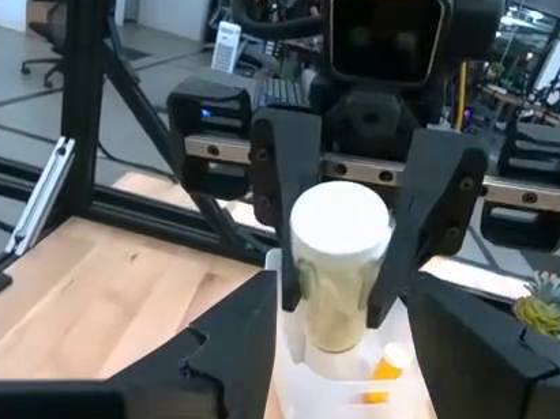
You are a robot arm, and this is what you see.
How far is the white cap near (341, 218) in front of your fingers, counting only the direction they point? 18 mm
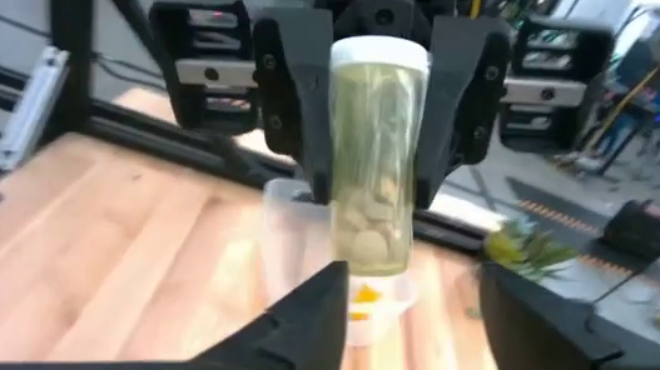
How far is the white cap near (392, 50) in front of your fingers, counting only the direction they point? 16 mm
